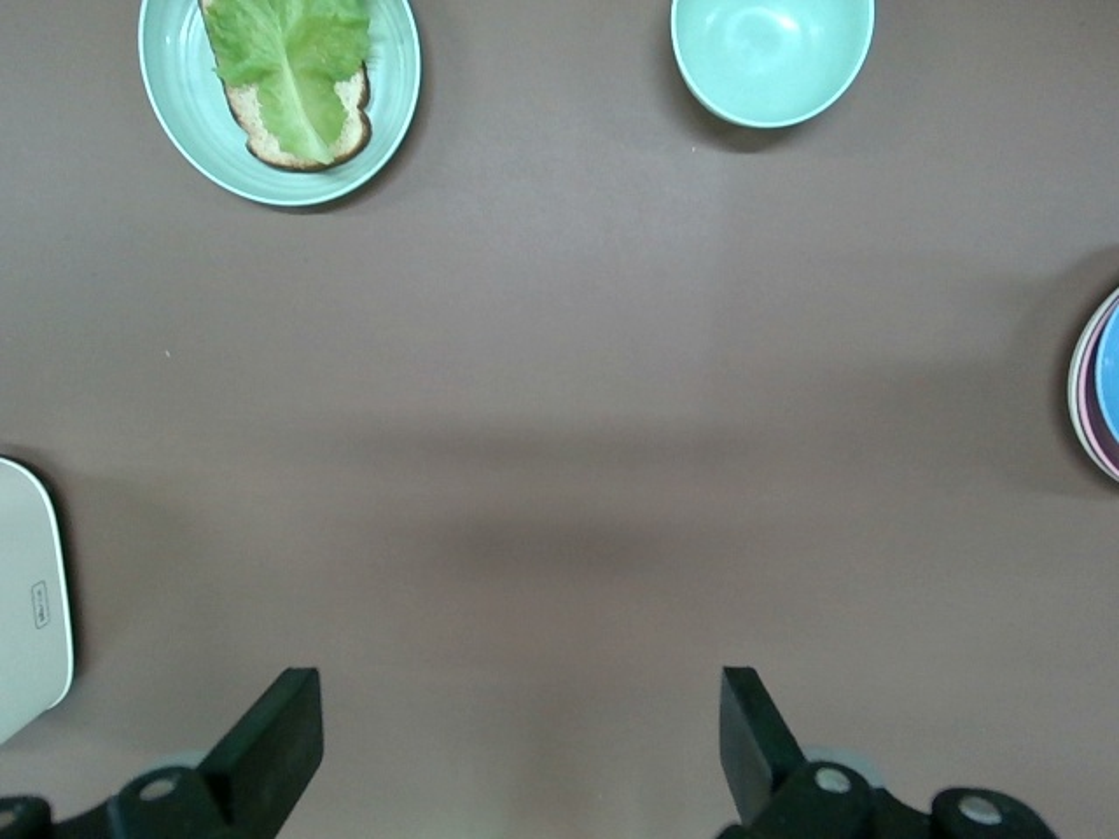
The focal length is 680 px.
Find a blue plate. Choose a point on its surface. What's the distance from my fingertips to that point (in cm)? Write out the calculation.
Where the fingertips would meet: at (522, 683), depth ~ 16.4 cm
Blue plate: at (763, 62), depth ~ 49.0 cm
Forward = object depth - fingertip depth = 49.0 - 16.4 = 32.6 cm
Right of the fingertips ~ 15.5 cm
Down from the fingertips ~ -32.8 cm
Straight-line distance = sqrt(forward**2 + right**2 + down**2) = sqrt(32.6**2 + 15.5**2 + (-32.8)**2) = 48.8 cm
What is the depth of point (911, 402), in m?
0.545
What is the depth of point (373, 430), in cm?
55.2
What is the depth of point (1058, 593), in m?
0.574
